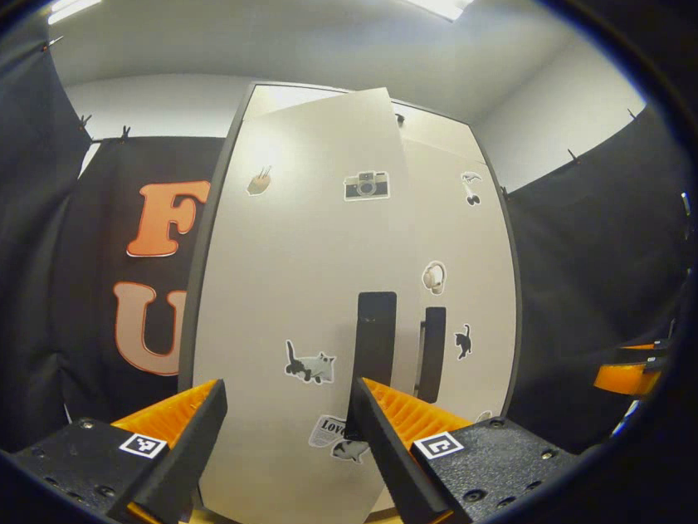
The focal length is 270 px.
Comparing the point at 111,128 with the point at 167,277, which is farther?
the point at 111,128

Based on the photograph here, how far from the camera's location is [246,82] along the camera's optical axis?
1890 mm

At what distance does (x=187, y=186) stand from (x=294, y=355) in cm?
79.3

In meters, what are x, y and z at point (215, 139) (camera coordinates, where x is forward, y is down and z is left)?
(0.835, -0.552, 0.497)

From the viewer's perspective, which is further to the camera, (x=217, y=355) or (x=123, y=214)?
(x=123, y=214)

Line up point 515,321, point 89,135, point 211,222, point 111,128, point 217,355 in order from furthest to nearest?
point 111,128, point 89,135, point 515,321, point 211,222, point 217,355

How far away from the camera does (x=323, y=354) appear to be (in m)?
0.260

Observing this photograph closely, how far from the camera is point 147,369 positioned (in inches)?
22.15

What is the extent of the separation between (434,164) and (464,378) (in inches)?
15.66

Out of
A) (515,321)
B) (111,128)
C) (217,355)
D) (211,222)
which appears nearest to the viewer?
(217,355)

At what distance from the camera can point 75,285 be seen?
0.475m

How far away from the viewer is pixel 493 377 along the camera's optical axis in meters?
0.343

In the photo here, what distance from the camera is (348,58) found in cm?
176.9

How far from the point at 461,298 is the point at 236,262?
12.26 inches

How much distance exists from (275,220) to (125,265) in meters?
0.655

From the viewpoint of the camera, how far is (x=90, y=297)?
0.510 meters

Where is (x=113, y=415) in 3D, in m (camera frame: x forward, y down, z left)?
(0.460, 0.607, 0.725)

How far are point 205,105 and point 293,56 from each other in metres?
1.007

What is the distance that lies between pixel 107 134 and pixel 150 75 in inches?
81.68

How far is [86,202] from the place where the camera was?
543 millimetres

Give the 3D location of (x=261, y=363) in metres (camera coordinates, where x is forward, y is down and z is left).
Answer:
(0.256, 0.126, 0.089)

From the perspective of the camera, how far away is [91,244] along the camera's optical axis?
0.544 meters
